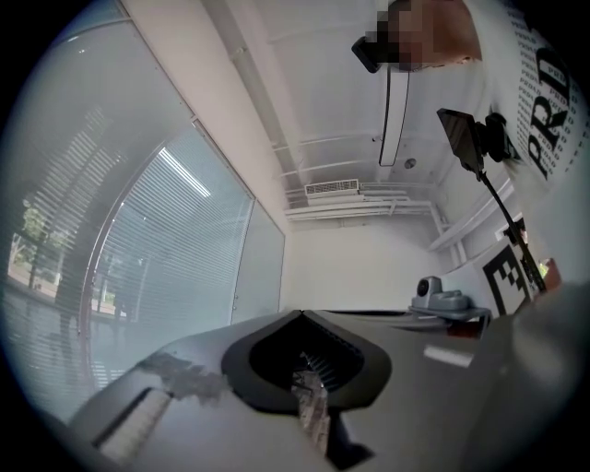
Need depth of the surface at (379, 290) from the camera.
The z-distance from the camera to the surface at (379, 290) is 2.24 m.
Check if the surface at (297, 238) is closer to camera than the surface at (318, 146). (Y/N)
N.
Can you tell if the surface at (348, 215) is more than 2 m away from the camera? (Y/N)
Y.
Depth reading at the surface at (362, 180)?
The distance from the camera to the surface at (362, 180) is 2.56 m.
Tell me how far into the scene the surface at (326, 159) sits, measured from the camera.
In camera coordinates, the surface at (326, 159) has a depth of 2.26 m.
Find the distance between the surface at (338, 169) and the camera.
As far as I can tell, the surface at (338, 169) is 2.42 m from the camera.
Can you measure the surface at (362, 180) to the surface at (348, 215)?
The Euclidean distance from the surface at (362, 180) to the surface at (348, 215) measures 0.81 m.
